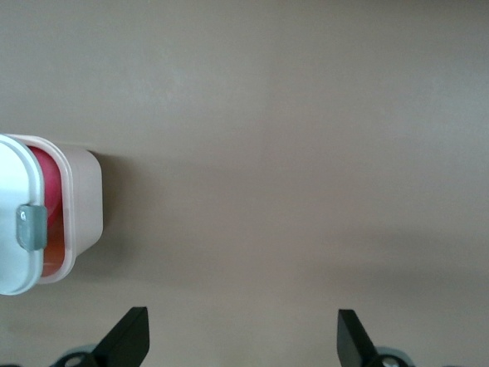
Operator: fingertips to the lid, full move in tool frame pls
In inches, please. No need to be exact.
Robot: left 13 in, then up 1 in, then forward 11 in
